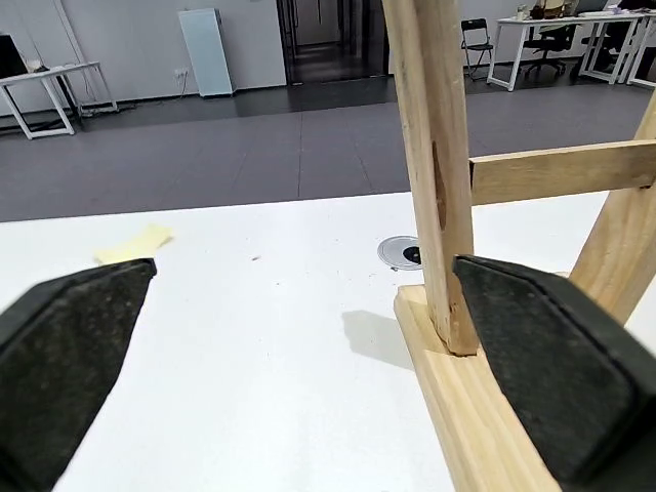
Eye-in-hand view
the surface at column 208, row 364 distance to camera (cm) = 24.6
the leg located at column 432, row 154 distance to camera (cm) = 16.6
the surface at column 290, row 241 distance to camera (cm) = 38.8
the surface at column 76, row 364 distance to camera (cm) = 6.6
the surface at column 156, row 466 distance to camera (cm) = 18.8
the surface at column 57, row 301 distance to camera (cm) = 6.1
